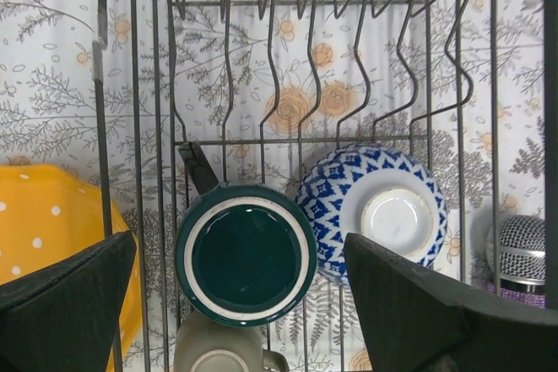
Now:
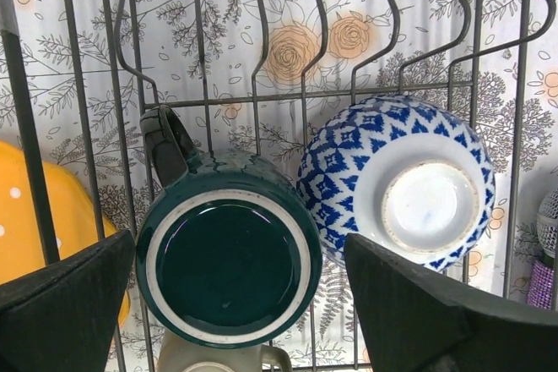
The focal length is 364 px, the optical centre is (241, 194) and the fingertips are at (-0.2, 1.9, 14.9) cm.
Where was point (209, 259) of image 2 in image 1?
[232, 250]
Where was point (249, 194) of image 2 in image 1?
[264, 201]
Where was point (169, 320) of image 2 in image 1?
[198, 298]
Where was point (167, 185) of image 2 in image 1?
[204, 193]
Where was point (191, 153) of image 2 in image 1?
[217, 175]
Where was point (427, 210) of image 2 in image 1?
[396, 225]
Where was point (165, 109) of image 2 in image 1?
[197, 143]
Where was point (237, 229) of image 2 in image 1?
[254, 228]
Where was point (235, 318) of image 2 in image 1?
[250, 298]
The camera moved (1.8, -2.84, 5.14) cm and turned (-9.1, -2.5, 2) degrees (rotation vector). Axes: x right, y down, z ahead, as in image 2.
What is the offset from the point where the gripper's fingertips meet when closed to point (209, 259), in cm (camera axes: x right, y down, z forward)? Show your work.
Match in image 1: (232, 250)
Lens distortion: small
Without the rotation = (232, 250) rotated by (9.1, 2.5, -2) degrees = (249, 192)
Parallax in y = 192 − 259 = -67 px
Pixels from centre = 192 − 194 = -2 px
Depth = (focal length × move down − pixels from centre × move ahead) ÷ parallax = (364 × (-2.84) − (-2) × 5.14) ÷ (-67) = (-1033.76 − (-10.28)) ÷ (-67) = -1023.48 ÷ (-67) = 15.3 cm
Right of the camera = (x − centre x) × depth ÷ focal length = (209 − 241) × 15.3 ÷ 364 = -1.3 cm
Down from the camera = (y − centre y) × depth ÷ focal length = (259 − 194) × 15.3 ÷ 364 = 2.7 cm
Offset = (right, down, depth) − fingertips = (-1.3, 2.7, 15.3) − (-0.2, 1.9, 14.9) = (-1.1, 0.8, 0.4) cm
Between the fingers? yes
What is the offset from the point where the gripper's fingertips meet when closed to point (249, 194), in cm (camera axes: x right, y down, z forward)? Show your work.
Match in image 1: (264, 201)
Lens distortion: small
Without the rotation = (264, 201) rotated by (9.1, 2.5, -2) degrees = (280, 142)
Parallax in y = 142 − 194 = -52 px
Pixels from centre = 142 − 194 = -52 px
Depth = (focal length × move down − pixels from centre × move ahead) ÷ parallax = (364 × (-2.84) − (-52) × 5.14) ÷ (-52) = (-1033.76 − (-267.28)) ÷ (-52) = -766.48 ÷ (-52) = 14.7 cm
Right of the camera = (x − centre x) × depth ÷ focal length = (249 − 241) × 14.7 ÷ 364 = 0.3 cm
Down from the camera = (y − centre y) × depth ÷ focal length = (194 − 194) × 14.7 ÷ 364 = 0.0 cm
Offset = (right, down, depth) − fingertips = (0.3, 0.0, 14.7) − (-0.2, 1.9, 14.9) = (0.5, -1.9, -0.2) cm
Between the fingers? maybe
